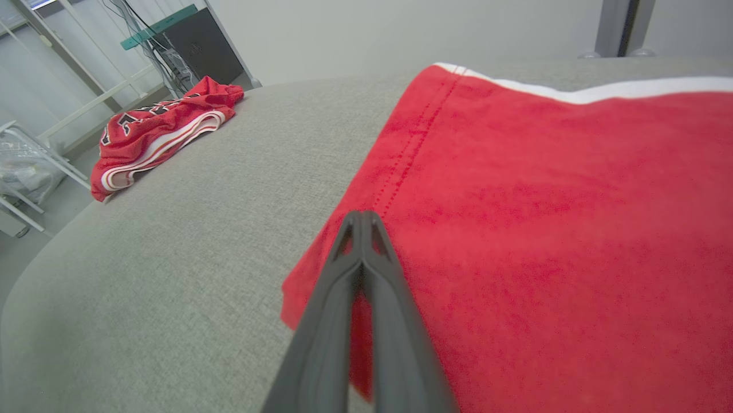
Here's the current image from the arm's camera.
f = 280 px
Along the camera's viewing axis, the surface at (131,271) is 0.22 metres out.
In this image, the depth of the surface at (450,34) is roughly 0.53 metres.
The distance from the camera to the surface at (203,89) is 0.44 metres.
The range from the camera to the surface at (225,295) is 0.16 metres.
Seen from the camera, the surface at (141,191) lies at a depth of 0.32 metres.
Of the surface at (363,138) and the surface at (505,37), the camera is closer to the surface at (363,138).
The real-world distance between the surface at (505,37) and the surface at (141,191) is approximately 0.60 metres.
